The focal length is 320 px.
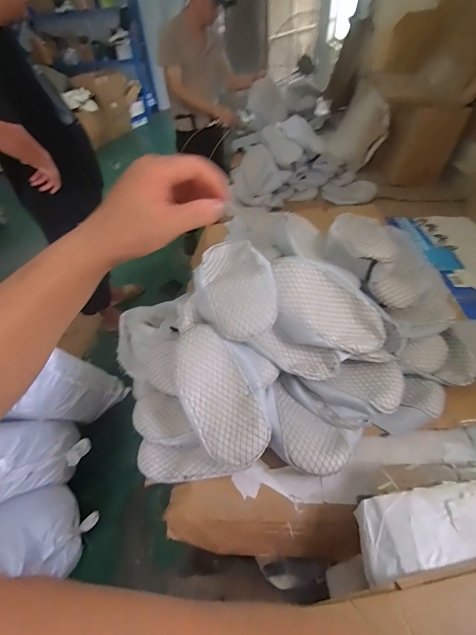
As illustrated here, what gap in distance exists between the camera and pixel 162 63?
6.163 feet

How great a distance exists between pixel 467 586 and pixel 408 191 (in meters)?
1.574

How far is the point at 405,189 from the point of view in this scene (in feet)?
5.163

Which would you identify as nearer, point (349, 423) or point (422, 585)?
point (422, 585)

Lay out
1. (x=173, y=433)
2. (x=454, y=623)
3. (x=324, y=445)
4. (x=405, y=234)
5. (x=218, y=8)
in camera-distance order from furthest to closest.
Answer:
1. (x=218, y=8)
2. (x=405, y=234)
3. (x=173, y=433)
4. (x=324, y=445)
5. (x=454, y=623)

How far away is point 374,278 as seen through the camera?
0.828 meters

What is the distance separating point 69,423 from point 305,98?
8.197 feet

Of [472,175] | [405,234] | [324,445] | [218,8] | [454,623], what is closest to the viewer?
[454,623]

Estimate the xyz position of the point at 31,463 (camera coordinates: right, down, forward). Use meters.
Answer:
(-0.741, 0.524, 1.141)

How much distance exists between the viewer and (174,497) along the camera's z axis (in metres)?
0.738

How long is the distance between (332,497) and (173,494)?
363mm

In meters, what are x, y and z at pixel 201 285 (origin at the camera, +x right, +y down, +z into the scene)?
(-0.096, -0.082, 0.822)

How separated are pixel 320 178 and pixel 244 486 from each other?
1480mm

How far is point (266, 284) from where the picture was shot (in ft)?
2.469

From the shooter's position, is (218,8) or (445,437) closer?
(445,437)

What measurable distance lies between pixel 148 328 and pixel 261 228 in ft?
2.446

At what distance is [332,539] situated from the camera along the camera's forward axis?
0.628 m

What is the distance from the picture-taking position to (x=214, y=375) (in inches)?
28.94

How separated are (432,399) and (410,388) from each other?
0.172 ft

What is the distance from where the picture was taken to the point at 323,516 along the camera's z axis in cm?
65.1

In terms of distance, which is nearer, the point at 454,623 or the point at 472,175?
the point at 454,623

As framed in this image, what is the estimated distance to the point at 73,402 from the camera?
1282mm

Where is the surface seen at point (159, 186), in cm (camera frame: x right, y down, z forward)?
(-6.4, -10.7, 25.8)
